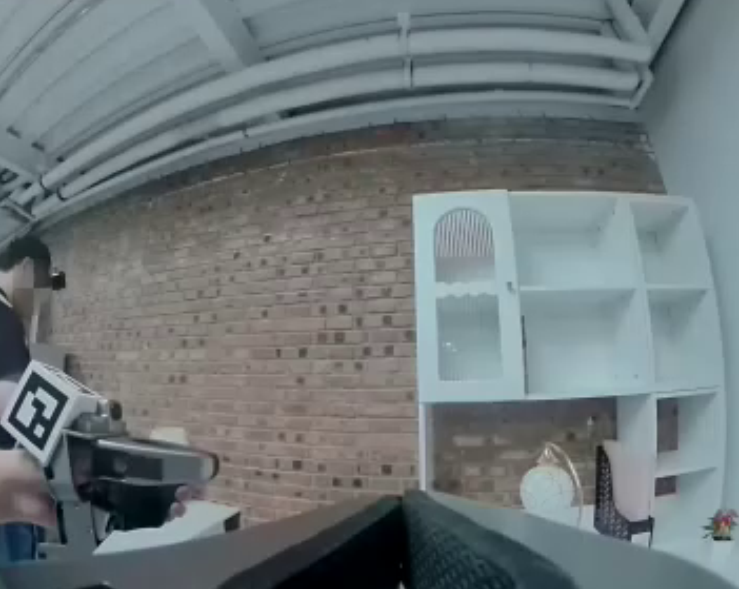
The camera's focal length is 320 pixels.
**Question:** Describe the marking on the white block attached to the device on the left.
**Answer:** It has a black and white square marker pattern, like a fiducial tag.

**Question:** Please tell me the depth of the spot near (x=548, y=486) as seen from the camera.
**Answer:** That's 0.59 m.

**Question:** From where the camera stands, is point (x=598, y=444) or point (x=308, y=129) closer?
**Answer:** It looks like point (x=598, y=444) is nearer.

**Question:** Would you say point (x=554, y=259) lies more than 2 m from where the camera is? Return a boolean.
**Answer:** false

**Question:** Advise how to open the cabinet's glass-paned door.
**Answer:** Grip the small knob on the door's right edge and pull gently so the glass isn't jarred.

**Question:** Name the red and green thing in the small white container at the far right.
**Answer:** A small potted plant

